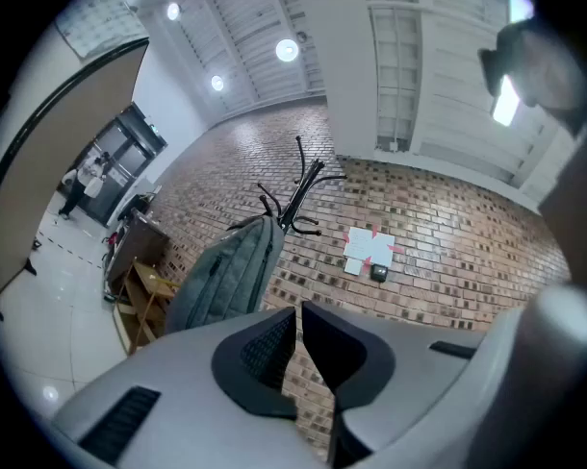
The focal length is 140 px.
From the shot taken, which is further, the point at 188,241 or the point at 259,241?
the point at 188,241

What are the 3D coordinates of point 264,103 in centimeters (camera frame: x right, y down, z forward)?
(-85.4, -372.9, 323.3)

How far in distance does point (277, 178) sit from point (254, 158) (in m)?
0.678

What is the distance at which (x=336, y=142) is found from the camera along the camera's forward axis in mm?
1224

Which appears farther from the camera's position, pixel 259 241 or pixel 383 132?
pixel 383 132

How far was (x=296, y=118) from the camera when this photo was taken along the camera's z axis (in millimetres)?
2135

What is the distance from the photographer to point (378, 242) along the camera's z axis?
0.825 m

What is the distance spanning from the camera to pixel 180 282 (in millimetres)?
1109

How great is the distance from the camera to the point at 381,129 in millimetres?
1186

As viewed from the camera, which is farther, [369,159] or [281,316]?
[369,159]

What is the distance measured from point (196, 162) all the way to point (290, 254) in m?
2.834

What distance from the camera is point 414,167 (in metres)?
1.017

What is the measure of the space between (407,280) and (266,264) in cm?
82.1

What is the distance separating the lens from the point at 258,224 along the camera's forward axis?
0.325 metres

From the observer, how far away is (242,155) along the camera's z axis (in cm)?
190.2

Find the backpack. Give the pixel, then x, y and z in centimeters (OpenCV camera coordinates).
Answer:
(225, 278), at (-12.9, 8.4, 25.7)

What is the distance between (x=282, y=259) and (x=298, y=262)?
0.391 ft

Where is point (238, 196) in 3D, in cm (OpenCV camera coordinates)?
(-57.6, -39.5, 143.3)
